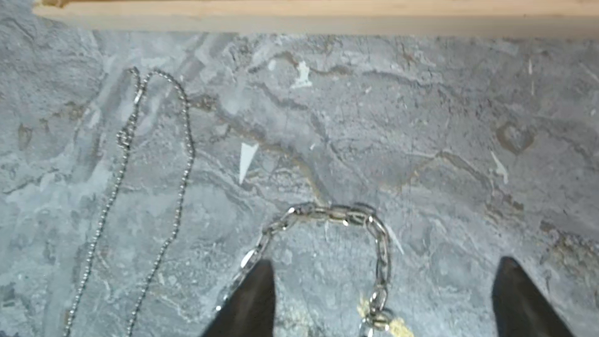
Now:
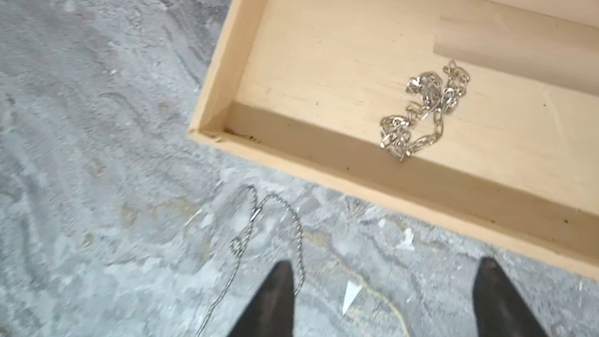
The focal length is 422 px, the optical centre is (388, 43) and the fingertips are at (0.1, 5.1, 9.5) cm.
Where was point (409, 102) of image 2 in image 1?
out of view
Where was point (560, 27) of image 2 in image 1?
out of view
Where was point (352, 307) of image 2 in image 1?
[250, 172]
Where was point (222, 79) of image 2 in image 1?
out of view
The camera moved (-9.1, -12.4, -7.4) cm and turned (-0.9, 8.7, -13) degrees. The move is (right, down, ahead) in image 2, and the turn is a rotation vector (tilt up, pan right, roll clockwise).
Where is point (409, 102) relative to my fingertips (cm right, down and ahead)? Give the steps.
Match in image 1: out of view, so can't triangulate
Depth ≈ 29.9 cm
Right of the camera ≈ 1.5 cm
Down from the camera ≈ 3.9 cm
From the fingertips = (right, down, depth) − fingertips = (1.5, 3.9, 29.9) − (0.1, 5.1, 9.5) = (1.4, -1.2, 20.4) cm
Between the fingers? no
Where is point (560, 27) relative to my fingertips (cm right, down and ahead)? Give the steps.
Match in image 1: out of view, so can't triangulate
Depth ≈ 29.9 cm
Right of the camera = (x − centre x) × depth ÷ focal length = (560 − 388) × 29.9 ÷ 422 = 12.2 cm
Down from the camera = (y − centre y) × depth ÷ focal length = (27 − 43) × 29.9 ÷ 422 = -1.1 cm
From the fingertips = (right, down, depth) − fingertips = (12.2, -1.1, 29.9) − (0.1, 5.1, 9.5) = (12.1, -6.2, 20.4) cm
Between the fingers? no
